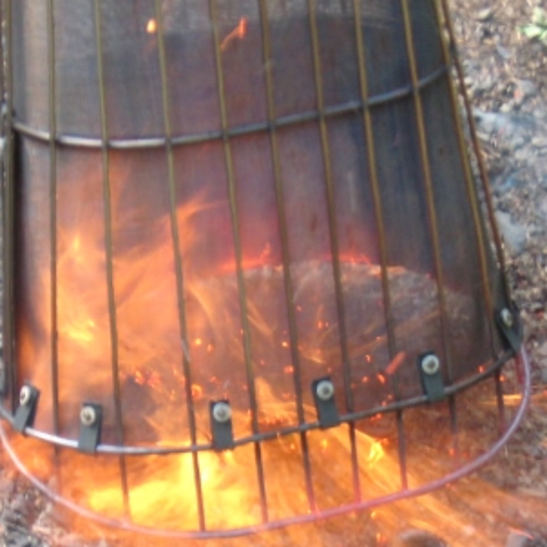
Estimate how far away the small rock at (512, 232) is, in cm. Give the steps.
Endpoints: (500, 210), (516, 254)
True size ≈ 15.8 cm
Apparent size = sqrt((516 - 500)^2 + (254 - 210)^2) = 47 px
Focal length ≈ 1330 px
Distance from the camera = focal length * true size / apparent size = 1330 * 15.8 / 47 = 447.1 cm
